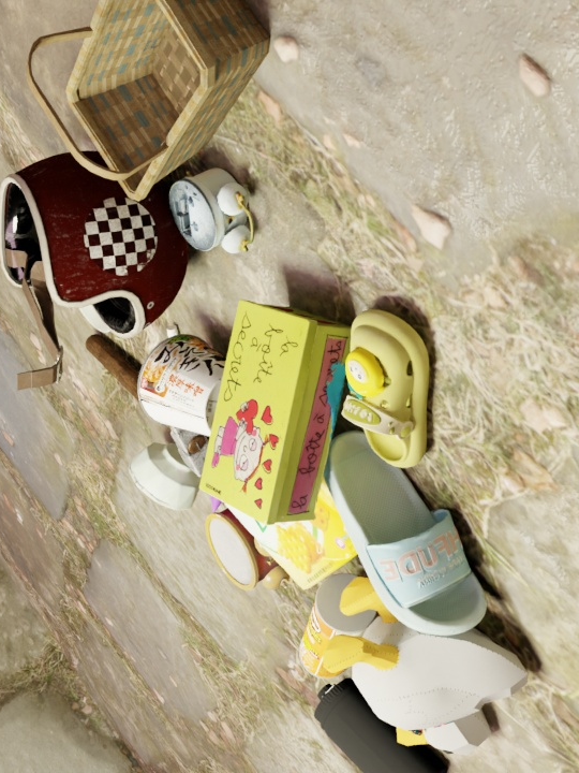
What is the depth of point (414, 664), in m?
1.055
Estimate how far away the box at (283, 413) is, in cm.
105.8
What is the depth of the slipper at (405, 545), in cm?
104.5
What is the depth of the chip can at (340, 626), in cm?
128.4
